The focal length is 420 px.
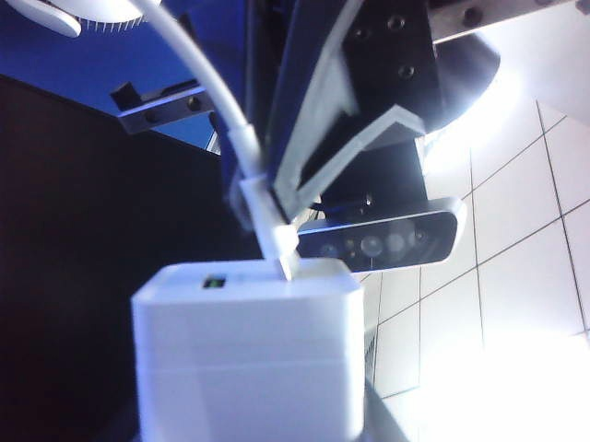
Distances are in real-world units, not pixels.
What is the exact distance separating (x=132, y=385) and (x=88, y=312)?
0.07 m

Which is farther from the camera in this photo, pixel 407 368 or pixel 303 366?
pixel 407 368

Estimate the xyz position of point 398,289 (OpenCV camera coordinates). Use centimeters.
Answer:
(76.1, 54.1, 324.3)

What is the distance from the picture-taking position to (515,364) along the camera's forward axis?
6.743 ft

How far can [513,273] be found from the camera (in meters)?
2.31

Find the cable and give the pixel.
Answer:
[206, 74]

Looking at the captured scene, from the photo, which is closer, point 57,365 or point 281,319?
point 281,319

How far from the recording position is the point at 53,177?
1.304ft

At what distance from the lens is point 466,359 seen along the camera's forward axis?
2348 millimetres

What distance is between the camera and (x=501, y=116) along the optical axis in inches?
120.47

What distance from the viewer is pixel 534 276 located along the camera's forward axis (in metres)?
2.18

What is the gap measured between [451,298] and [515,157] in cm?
100.0

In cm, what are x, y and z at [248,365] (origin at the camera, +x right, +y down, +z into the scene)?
(-1.0, 2.8, 8.0)

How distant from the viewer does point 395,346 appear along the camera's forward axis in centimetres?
298.7

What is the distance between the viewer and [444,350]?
8.292ft

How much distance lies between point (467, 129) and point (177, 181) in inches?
133.68

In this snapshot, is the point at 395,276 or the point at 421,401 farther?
the point at 395,276
